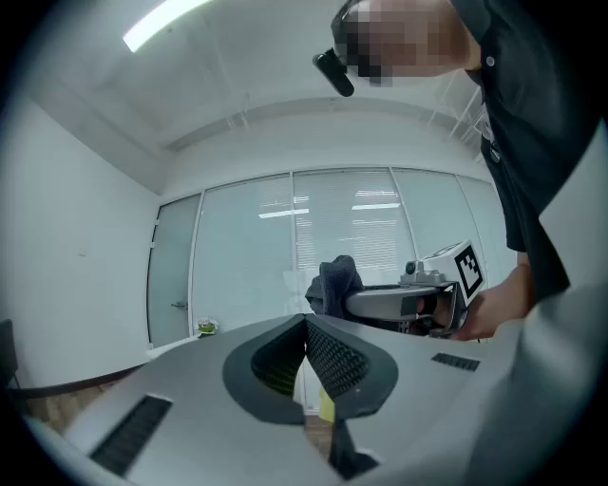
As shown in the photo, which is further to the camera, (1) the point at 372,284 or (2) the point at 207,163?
(2) the point at 207,163

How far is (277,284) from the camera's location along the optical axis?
3.746 feet

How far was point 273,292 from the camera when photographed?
3.706 ft

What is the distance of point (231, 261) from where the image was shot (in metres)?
1.25

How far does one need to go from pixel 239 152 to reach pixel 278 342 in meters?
2.10

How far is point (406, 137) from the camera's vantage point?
136.3cm

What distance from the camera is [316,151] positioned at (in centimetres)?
143.1

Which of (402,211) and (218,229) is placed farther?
(218,229)

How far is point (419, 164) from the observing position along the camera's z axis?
1251 millimetres

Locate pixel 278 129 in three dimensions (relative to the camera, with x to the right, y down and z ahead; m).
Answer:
(-0.311, -1.531, 1.601)

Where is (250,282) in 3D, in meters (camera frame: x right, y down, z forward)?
(-0.447, 0.330, 1.176)

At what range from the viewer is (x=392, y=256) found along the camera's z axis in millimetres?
1074

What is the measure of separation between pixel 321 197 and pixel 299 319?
1295 mm

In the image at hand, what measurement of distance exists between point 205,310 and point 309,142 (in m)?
2.12

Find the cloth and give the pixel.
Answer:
(334, 282)

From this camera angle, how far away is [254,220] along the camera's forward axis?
131.4 centimetres

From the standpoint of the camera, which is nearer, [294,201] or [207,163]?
[294,201]

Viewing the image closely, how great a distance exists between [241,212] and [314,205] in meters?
0.72
